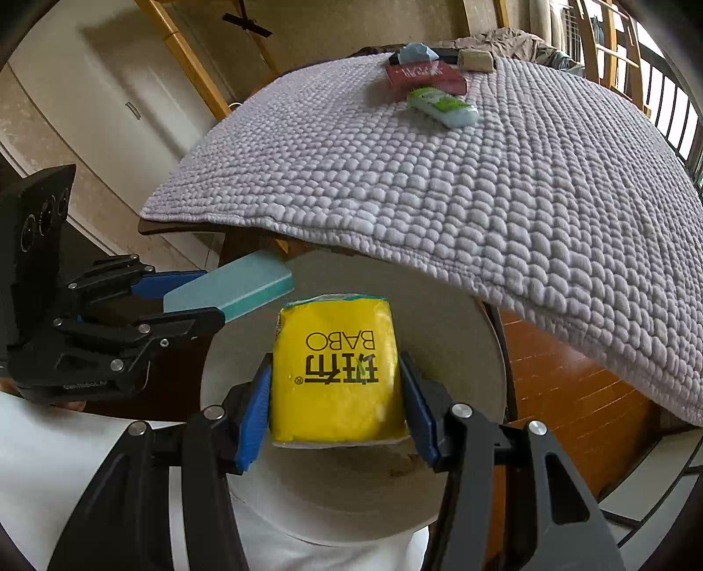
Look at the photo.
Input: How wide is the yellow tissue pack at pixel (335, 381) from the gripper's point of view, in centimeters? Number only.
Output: 5.3
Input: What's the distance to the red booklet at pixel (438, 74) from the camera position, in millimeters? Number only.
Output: 197
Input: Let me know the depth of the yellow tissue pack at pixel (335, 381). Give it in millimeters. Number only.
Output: 104
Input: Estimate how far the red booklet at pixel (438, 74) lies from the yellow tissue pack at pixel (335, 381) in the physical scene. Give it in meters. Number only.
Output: 0.298
